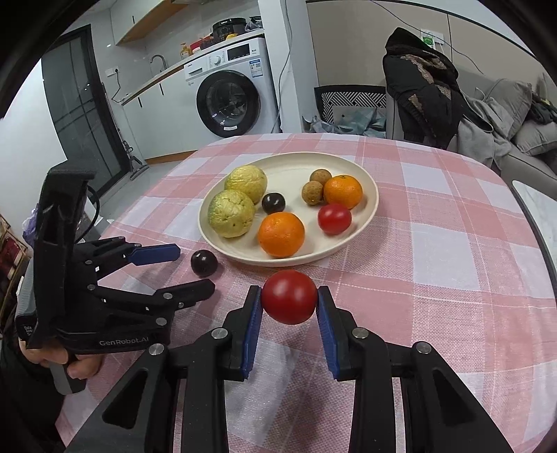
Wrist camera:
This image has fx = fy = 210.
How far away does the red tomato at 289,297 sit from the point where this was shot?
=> 10.6 centimetres
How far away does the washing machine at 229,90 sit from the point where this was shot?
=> 120.2 centimetres
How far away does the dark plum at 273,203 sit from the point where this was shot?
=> 21.9 centimetres
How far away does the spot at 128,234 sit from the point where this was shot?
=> 27.0 centimetres
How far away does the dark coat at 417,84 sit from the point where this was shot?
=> 52.6 centimetres
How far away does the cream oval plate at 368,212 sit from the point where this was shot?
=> 18.9 centimetres
